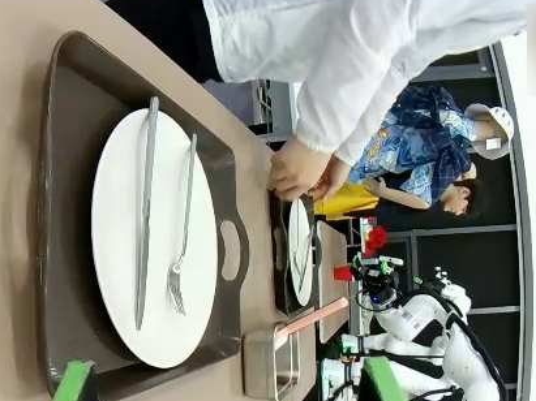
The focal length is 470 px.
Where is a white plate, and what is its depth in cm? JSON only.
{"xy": [167, 337], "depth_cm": 46.4}
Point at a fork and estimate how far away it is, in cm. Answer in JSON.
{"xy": [174, 279], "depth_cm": 49.3}
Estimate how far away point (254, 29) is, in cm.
73.8
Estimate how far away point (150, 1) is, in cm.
77.3
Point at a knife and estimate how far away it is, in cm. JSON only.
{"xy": [153, 103], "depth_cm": 44.0}
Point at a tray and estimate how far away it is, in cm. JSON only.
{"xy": [91, 89], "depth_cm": 39.6}
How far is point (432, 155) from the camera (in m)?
1.87
